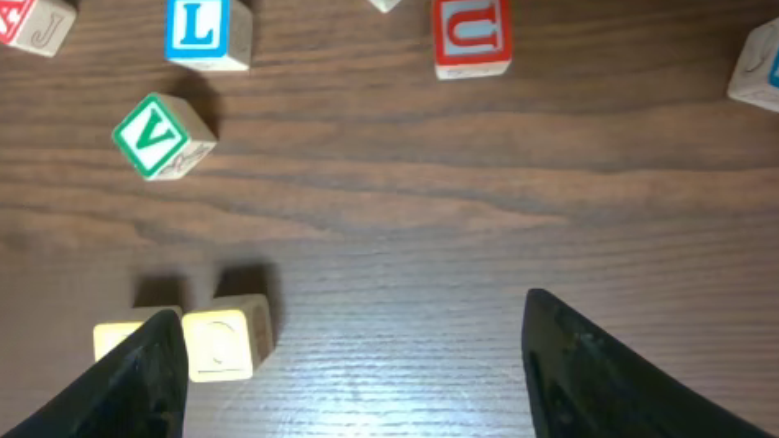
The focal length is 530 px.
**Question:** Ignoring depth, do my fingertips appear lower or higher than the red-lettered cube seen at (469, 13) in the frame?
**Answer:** Lower.

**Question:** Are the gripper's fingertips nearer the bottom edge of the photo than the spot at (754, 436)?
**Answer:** No.

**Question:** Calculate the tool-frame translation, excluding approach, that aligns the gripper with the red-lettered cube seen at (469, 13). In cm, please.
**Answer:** Right by 5.2 cm, up by 3.3 cm.

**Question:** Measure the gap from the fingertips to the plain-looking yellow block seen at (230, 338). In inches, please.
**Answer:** 5.9 in.

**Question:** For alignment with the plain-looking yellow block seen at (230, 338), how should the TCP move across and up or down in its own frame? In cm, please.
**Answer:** Left by 4.7 cm, down by 9.7 cm.

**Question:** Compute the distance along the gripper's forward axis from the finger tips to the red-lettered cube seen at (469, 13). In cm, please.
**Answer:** 14.7 cm.

